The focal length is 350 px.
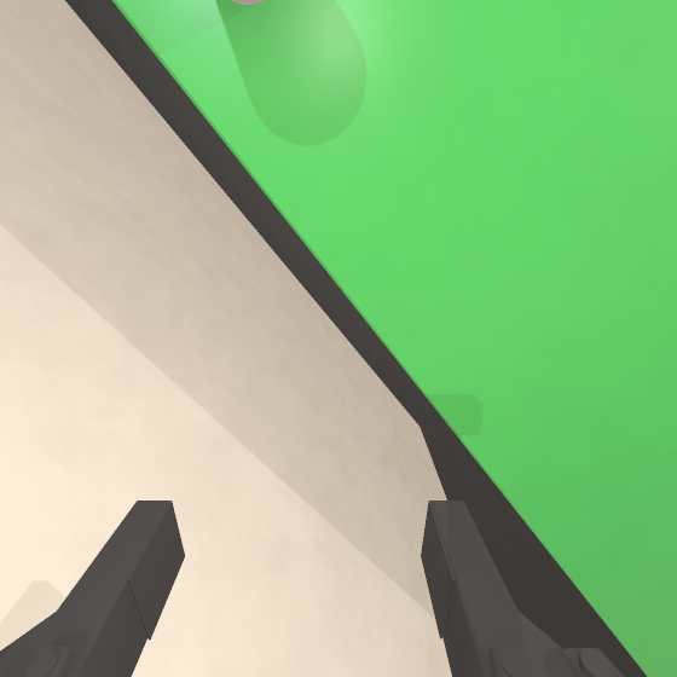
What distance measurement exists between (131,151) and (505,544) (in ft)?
6.738

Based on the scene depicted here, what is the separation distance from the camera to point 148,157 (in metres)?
0.708

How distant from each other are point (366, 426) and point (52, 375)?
2.185ft

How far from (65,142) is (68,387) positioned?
416mm

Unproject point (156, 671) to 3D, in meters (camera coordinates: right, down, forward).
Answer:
(-0.113, 0.206, 0.215)

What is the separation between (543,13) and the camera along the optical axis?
0.192m

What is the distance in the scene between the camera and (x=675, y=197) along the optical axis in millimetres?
229

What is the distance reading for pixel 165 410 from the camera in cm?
34.6

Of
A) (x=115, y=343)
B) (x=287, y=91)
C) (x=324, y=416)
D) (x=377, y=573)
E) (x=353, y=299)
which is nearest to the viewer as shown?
(x=287, y=91)

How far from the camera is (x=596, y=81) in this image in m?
0.204

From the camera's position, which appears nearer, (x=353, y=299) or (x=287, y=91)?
(x=287, y=91)

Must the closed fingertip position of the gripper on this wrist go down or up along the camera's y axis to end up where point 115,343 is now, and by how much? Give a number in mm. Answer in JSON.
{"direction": "up", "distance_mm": 53}

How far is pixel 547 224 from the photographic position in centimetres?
23.4

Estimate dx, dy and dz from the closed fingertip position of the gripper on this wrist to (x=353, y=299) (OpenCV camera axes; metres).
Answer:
(0.022, -0.087, 0.145)

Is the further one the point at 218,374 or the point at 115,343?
the point at 218,374

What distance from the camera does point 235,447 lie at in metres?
0.399

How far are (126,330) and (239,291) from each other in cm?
33.1

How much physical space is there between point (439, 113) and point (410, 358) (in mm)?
164

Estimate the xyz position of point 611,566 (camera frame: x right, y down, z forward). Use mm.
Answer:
(289, 241, 367)

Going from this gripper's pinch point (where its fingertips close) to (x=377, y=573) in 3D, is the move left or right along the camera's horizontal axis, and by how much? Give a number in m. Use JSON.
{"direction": "right", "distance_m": 0.067}

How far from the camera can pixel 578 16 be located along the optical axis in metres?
0.192

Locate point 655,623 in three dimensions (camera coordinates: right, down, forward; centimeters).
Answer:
(37.2, 33.4, 40.7)

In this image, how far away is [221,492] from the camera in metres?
0.343

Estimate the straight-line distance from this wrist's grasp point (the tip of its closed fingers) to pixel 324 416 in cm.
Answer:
56.6

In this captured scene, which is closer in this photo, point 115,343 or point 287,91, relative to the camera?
point 287,91

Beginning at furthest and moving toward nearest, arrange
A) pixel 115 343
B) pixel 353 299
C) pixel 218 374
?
pixel 218 374, pixel 115 343, pixel 353 299

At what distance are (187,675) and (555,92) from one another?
0.432 meters
